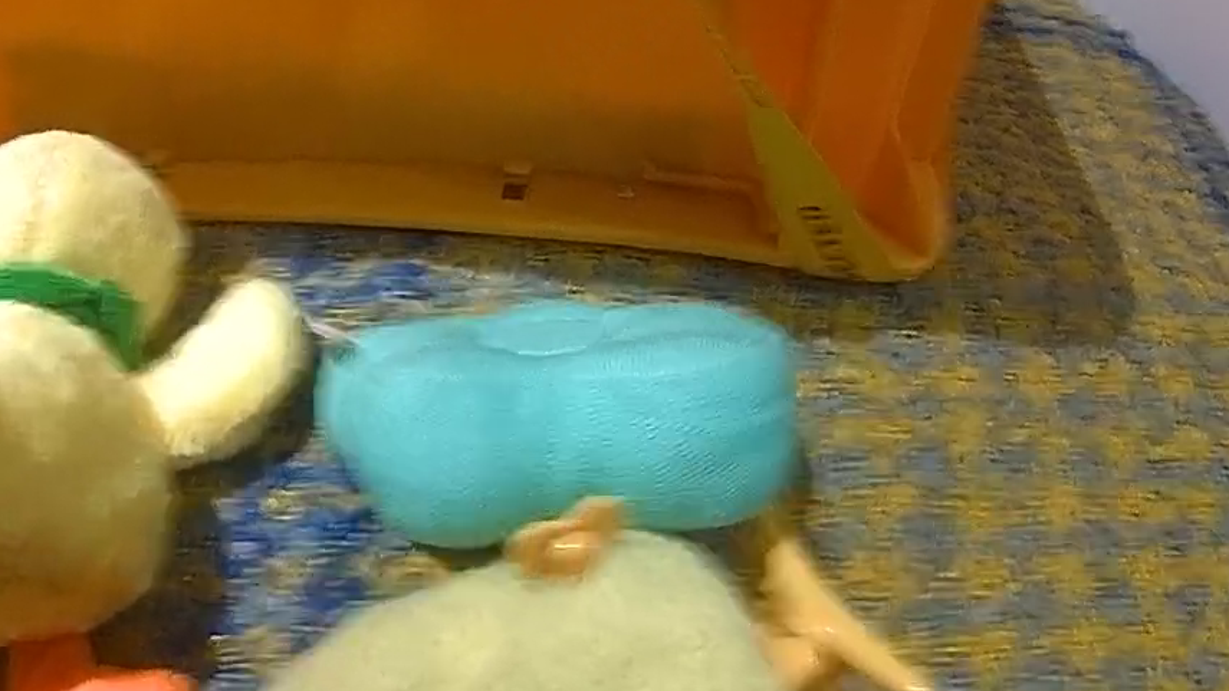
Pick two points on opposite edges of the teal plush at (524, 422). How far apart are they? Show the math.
Actual span ≈ 7.6 cm
Edge pixels: (325, 437), (797, 403)
Apparent span = √((797 - 325)² + (437 - 403)²) = 473 px
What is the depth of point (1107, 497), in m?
0.157
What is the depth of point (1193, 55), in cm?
27.3
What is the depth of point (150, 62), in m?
0.178
